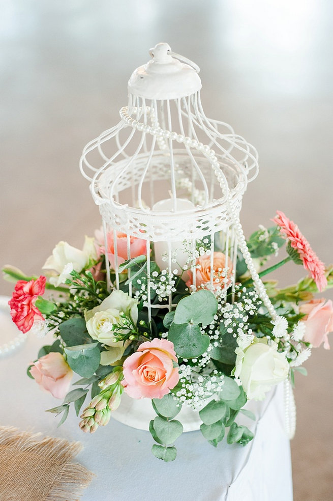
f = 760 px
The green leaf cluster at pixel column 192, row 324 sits 72.9 centimetres from the camera.
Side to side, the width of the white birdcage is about 17.3 centimetres.
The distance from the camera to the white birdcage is 73.8 centimetres.
